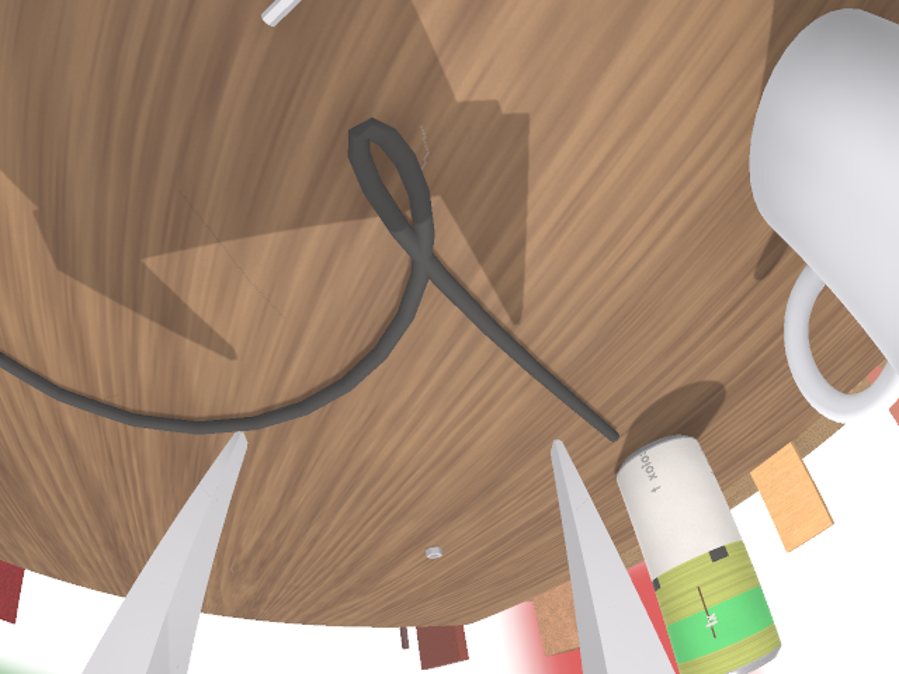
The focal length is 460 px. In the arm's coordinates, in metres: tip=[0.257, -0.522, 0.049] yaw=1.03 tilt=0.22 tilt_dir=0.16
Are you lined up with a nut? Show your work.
Nut: at (434, 552)
Going straight down, the gripper lands at: (387, 361)
Error right in the picture ≈ 0.016 m
Error up in the picture ≈ -0.193 m
Picture right, in the arm's axes = (cos(yaw), sin(yaw)) = (cos(1.03), sin(1.03)) = (0.515, 0.857)
Picture up, in the arm's axes = (-sin(yaw), cos(yaw)) = (-0.857, 0.515)
Move = error right × picture right + error up × picture up = 0.016 × (0.515, 0.857) + (-0.193) × (-0.857, 0.515) = (0.174, -0.086) m
Target = tip + move = (0.257, -0.522) + (0.174, -0.086) = (0.431, -0.608) m
Length of the move = √(0.174² + (-0.086)²) = 0.194 m
Lined up (within 0.02 m)? 0.194 ≥ 0.02, so no
